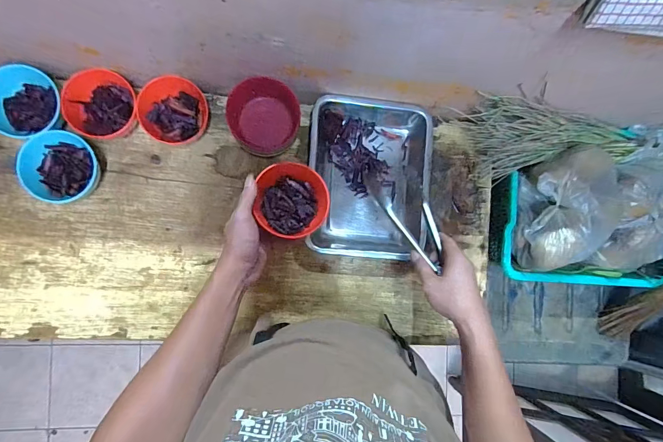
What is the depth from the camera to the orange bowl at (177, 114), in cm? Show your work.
Edge pixels: (136, 110), (209, 110)
Physical size across the view ~ 12.6 cm
Size in pixels = 209 - 136 = 73 px
Focal length ~ 360 px
Distance from the camera = focal length * physical size / size in pixels = 360 * 12.6 / 73 = 62.1 cm
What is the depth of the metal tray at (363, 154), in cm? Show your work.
Edge pixels: (370, 99), (370, 258)
Physical size across the view ~ 29.6 cm
Size in pixels = 258 - 99 = 159 px
Distance from the camera = focal length * physical size / size in pixels = 360 * 29.6 / 159 = 67.0 cm
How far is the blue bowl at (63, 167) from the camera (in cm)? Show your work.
Edge pixels: (15, 167), (100, 167)
Physical size across the view ~ 14.0 cm
Size in pixels = 100 - 15 = 85 px
Distance from the camera = focal length * physical size / size in pixels = 360 * 14.0 / 85 = 59.3 cm
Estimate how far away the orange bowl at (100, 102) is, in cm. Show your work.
Edge pixels: (60, 103), (135, 103)
Physical size across the view ~ 12.5 cm
Size in pixels = 135 - 60 = 75 px
Distance from the camera = focal length * physical size / size in pixels = 360 * 12.5 / 75 = 60.0 cm
